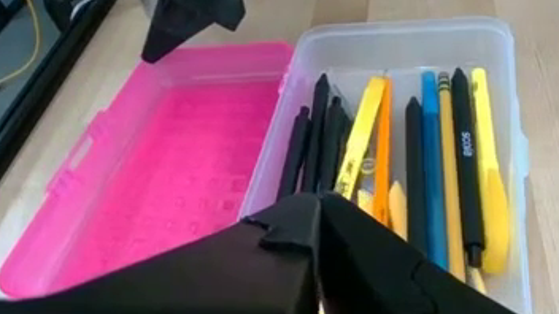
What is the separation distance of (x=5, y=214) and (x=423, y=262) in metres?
0.374

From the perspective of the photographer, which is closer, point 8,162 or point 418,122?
point 418,122

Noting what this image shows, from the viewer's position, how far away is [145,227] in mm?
325

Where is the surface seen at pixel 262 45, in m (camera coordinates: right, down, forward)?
(-0.013, -0.083, 0.376)

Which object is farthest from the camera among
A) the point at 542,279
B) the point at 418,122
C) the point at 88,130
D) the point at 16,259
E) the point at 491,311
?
the point at 88,130

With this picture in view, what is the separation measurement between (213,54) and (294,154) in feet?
0.424

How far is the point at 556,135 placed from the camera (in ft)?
0.952

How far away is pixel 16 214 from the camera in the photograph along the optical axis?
1.217 feet

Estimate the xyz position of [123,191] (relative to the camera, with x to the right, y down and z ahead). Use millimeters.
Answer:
(-109, 24, 353)

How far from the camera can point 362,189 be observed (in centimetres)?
27.6

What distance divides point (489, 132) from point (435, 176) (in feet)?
0.133

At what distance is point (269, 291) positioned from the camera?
0.172ft

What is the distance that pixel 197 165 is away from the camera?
0.349 metres

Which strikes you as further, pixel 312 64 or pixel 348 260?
pixel 312 64

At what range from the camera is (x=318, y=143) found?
1.025ft

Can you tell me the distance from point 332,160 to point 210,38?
0.215 metres

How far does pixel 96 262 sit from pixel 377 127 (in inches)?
7.50

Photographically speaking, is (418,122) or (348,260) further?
(418,122)

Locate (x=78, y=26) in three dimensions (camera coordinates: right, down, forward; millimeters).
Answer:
(-210, -137, 521)

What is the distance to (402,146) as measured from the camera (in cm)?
29.8

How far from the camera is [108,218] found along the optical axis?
0.339 m

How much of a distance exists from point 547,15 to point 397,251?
34.2 centimetres

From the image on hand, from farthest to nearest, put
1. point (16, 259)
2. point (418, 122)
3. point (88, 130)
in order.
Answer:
point (88, 130) → point (16, 259) → point (418, 122)
